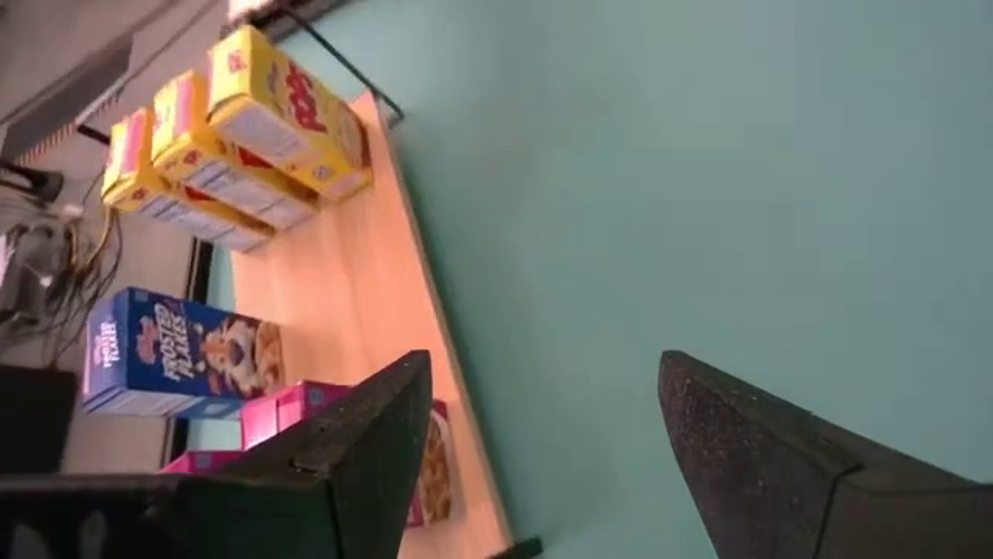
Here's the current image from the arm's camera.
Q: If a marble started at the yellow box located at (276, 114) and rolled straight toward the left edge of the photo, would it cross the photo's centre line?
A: no
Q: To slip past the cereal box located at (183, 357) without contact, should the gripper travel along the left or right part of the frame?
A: right
